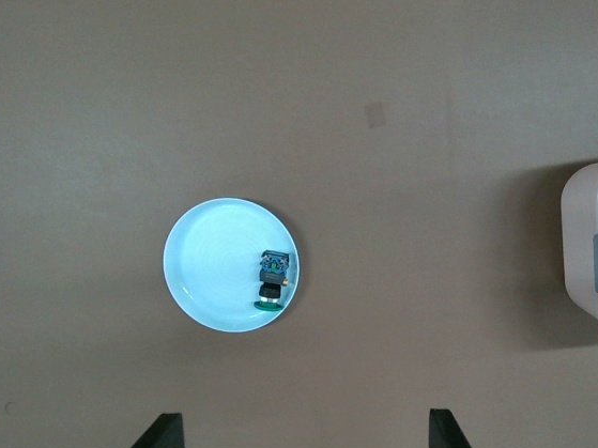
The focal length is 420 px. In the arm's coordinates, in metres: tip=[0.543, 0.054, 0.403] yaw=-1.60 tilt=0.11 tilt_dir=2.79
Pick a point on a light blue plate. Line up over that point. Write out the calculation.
Light blue plate: pixel (216, 245)
Spot straight below the gripper: (338, 248)
Offset right in the image ≈ -0.167 m
Offset up in the image ≈ 0.006 m
Image right, in the arm's axes = (cos(yaw), sin(yaw)) = (cos(-1.60), sin(-1.60)) = (-0.029, -1.000)
Image up, in the arm's axes = (-sin(yaw), cos(yaw)) = (1.000, -0.029)
Move = offset right × image right + offset up × image up = -0.167 × (-0.029, -1.000) + 0.006 × (1.000, -0.029) = (0.011, 0.167) m
Target = tip + move = (0.543, 0.054) + (0.011, 0.167) = (0.554, 0.221) m
Length of the move = √(0.011² + 0.167²) = 0.167 m
Lined up before the move (within 0.02 m)? 0.167 ≥ 0.02, so no
